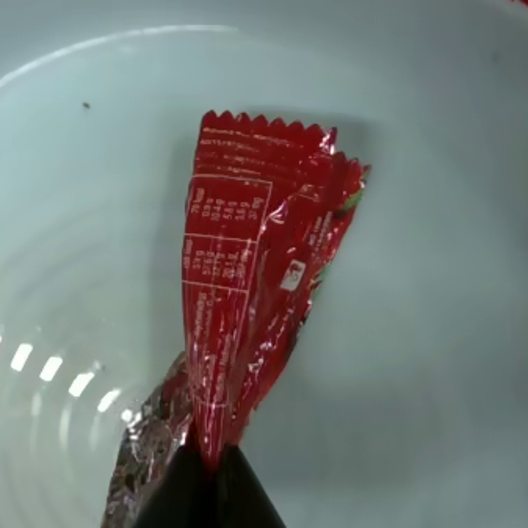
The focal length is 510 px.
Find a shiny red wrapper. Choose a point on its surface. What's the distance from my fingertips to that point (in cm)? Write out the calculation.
Where the fingertips would meet: pixel (207, 467), depth ≈ 9.5 cm
Shiny red wrapper: pixel (273, 187), depth ≈ 8.8 cm
Ahead = object depth - fingertip depth = 8.8 - 9.5 = -0.7 cm
Right of the fingertips ≈ 1.1 cm
Down from the fingertips ≈ -5.1 cm
Total distance = sqrt(ahead^2 + right^2 + down^2) = sqrt((-0.7)^2 + 1.1^2 + (-5.1)^2) = 5.3 cm
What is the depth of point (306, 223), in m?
0.088
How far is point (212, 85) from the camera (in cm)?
10.2
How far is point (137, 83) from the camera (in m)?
0.103
